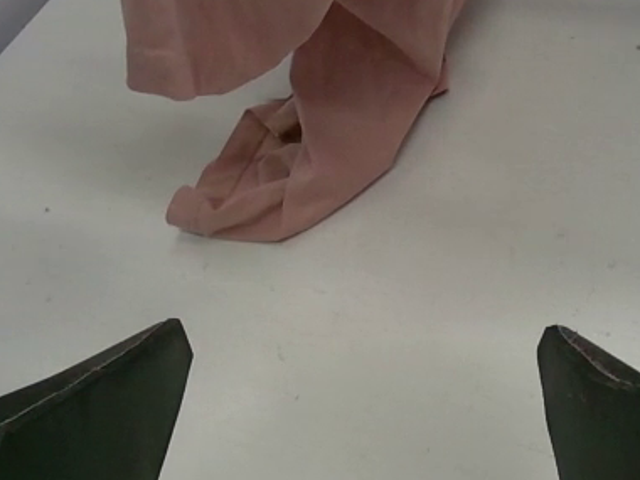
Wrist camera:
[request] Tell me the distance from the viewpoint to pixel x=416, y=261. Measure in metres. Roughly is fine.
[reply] 0.46 m
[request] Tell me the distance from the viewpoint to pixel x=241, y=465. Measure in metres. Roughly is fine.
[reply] 0.42 m
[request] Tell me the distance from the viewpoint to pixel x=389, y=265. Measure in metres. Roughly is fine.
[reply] 0.46 m
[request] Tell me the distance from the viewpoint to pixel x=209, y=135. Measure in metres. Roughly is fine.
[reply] 0.61 m
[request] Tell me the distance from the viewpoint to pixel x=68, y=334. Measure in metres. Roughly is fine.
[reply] 0.54 m
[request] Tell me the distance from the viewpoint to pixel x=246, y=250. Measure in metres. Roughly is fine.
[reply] 0.52 m
